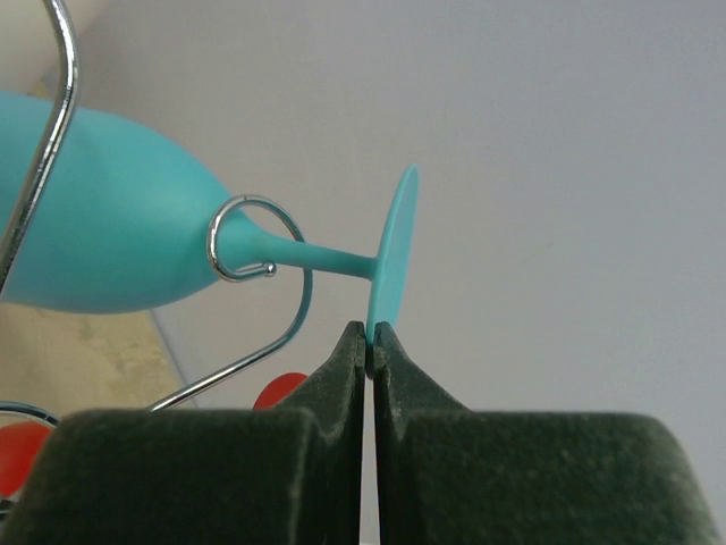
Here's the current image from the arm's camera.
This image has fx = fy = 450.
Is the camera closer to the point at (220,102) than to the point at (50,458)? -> no
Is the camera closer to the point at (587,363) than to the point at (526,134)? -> no
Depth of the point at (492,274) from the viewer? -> The camera depth at the point at (492,274) is 39.9 cm.
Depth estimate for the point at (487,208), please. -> The point at (487,208) has a depth from the camera of 37.5 cm.
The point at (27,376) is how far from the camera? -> From the lens, the point at (27,376) is about 39.0 cm away.
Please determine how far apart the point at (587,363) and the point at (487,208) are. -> The distance of the point at (587,363) from the point at (487,208) is about 17.5 cm.
